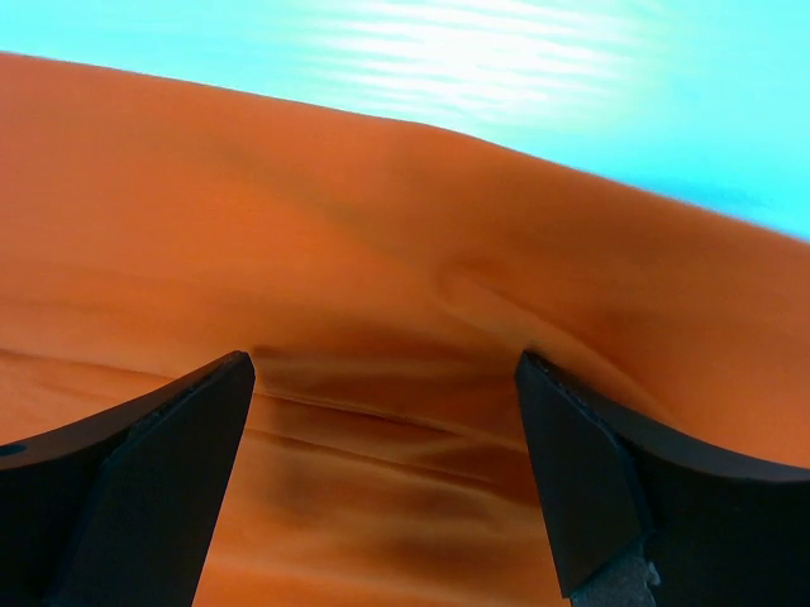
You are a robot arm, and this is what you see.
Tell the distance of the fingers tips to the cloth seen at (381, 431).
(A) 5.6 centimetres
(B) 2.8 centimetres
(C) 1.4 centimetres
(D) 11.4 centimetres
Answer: (B) 2.8 centimetres
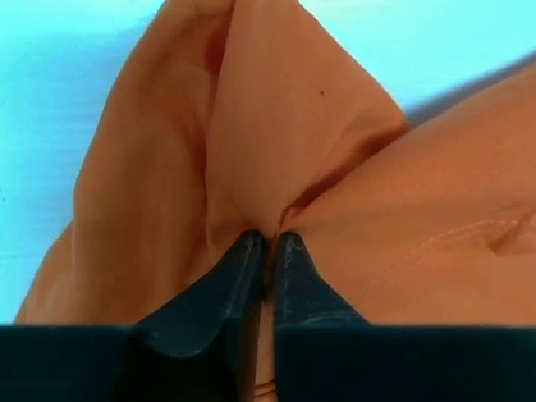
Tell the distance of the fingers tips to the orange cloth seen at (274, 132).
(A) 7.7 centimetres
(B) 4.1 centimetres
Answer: (B) 4.1 centimetres
